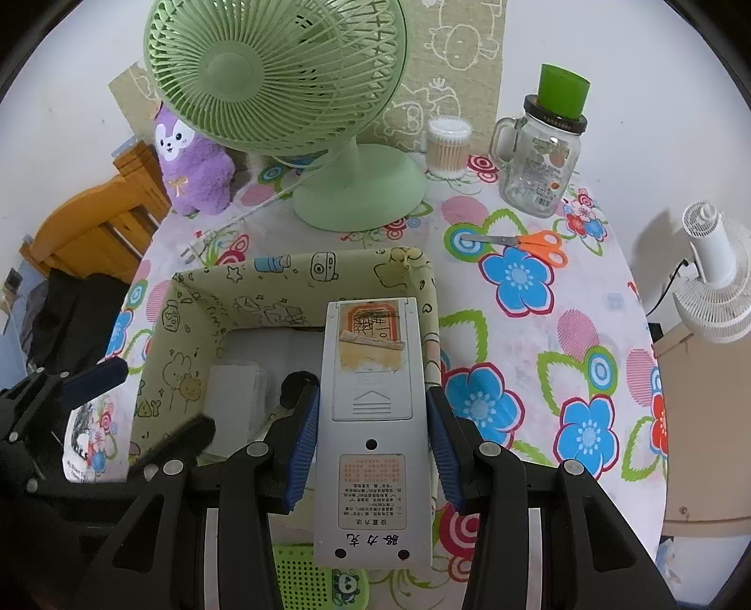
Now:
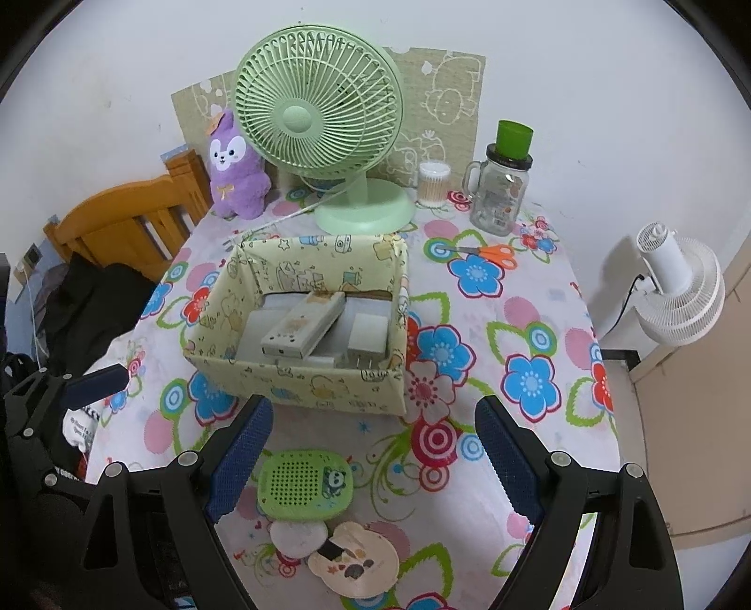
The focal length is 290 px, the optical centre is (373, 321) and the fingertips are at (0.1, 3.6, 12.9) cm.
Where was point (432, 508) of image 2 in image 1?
[462, 596]
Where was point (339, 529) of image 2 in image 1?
out of view
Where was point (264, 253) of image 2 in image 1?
[210, 287]
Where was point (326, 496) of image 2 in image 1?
[338, 603]
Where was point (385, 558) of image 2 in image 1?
out of view
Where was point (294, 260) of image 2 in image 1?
[254, 293]
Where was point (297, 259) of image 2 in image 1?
[258, 292]
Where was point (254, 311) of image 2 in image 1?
[215, 366]
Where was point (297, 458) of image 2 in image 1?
[298, 556]
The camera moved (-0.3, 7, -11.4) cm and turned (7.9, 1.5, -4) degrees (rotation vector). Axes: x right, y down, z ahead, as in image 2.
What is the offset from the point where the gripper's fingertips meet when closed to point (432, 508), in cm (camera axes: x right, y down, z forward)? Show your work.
Same point in image 1: (462, 596)
Lens distortion: too large to triangulate
Depth by eye ≈ 22.7 cm
Right of the camera ≈ 5.6 cm
Down from the camera ≈ 17.6 cm
From the fingertips = (right, down, depth) − fingertips = (5.6, 17.6, 22.7) − (0.1, 3.6, 12.9) = (5.5, 14.0, 9.8) cm
If I closed now, would that point be between the fingertips? no
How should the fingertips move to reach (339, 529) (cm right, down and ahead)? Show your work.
Same point in image 1: out of view, so can't triangulate
Depth by eye ≈ 21.4 cm
Right of the camera ≈ -3.1 cm
Down from the camera ≈ 19.0 cm
From the fingertips = (right, down, depth) − fingertips = (-3.1, 19.0, 21.4) − (0.1, 3.6, 12.9) = (-3.2, 15.4, 8.5) cm
If I closed now, would that point be between the fingertips? no
